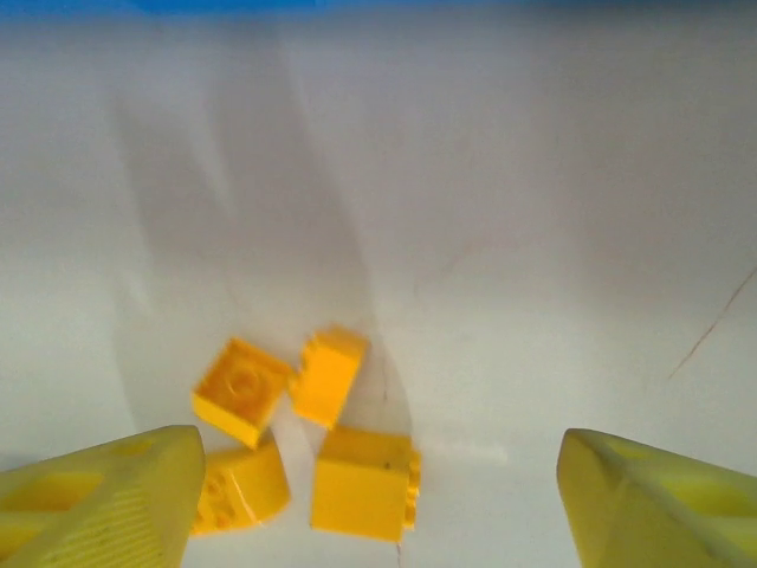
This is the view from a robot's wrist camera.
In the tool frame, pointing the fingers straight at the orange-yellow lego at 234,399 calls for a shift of 2.4 inches left and 2.3 inches down.
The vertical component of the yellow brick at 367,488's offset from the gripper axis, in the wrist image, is 3.3 inches down.
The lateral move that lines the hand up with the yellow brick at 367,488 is 0.2 inches left.
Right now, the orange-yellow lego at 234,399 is 4.6 inches from the gripper tips.
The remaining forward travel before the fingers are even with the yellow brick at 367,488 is 2.3 inches.
